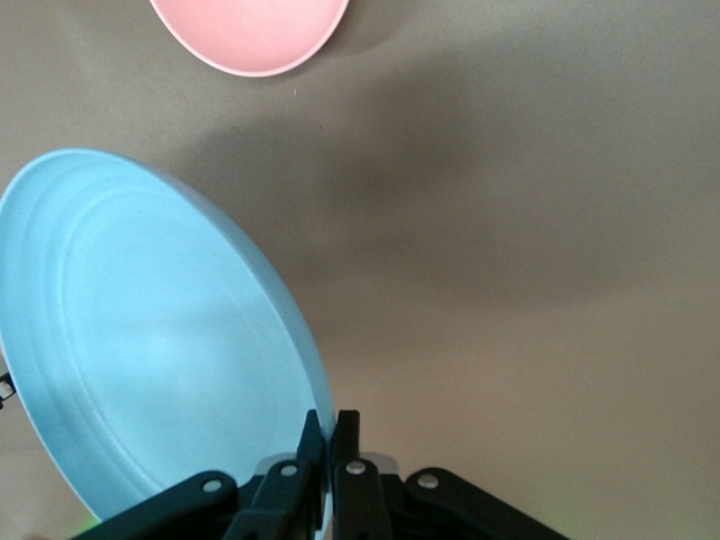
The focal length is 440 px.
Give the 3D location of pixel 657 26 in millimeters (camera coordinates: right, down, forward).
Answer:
(174, -145, 254)

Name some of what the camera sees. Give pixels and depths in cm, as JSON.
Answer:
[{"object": "plate", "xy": [147, 339], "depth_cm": 19.5}]

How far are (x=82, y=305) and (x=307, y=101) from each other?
0.207 metres

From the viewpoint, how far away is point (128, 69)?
1.117 ft

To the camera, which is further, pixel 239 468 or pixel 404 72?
pixel 404 72

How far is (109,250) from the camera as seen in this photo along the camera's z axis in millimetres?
179

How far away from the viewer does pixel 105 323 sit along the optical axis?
19.9 cm

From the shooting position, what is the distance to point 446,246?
35.1 centimetres

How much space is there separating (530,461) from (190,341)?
0.392 metres

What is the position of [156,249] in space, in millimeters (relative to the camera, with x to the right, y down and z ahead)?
(-81, -9, 170)

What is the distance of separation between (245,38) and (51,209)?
18.0 centimetres

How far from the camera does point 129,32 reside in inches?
12.84

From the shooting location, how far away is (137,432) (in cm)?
21.7

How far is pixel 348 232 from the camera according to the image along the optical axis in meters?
0.365

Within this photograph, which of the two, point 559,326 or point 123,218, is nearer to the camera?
point 123,218

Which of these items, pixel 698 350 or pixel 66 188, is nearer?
pixel 66 188

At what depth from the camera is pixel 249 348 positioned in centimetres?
17.5

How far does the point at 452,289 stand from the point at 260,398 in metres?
0.225
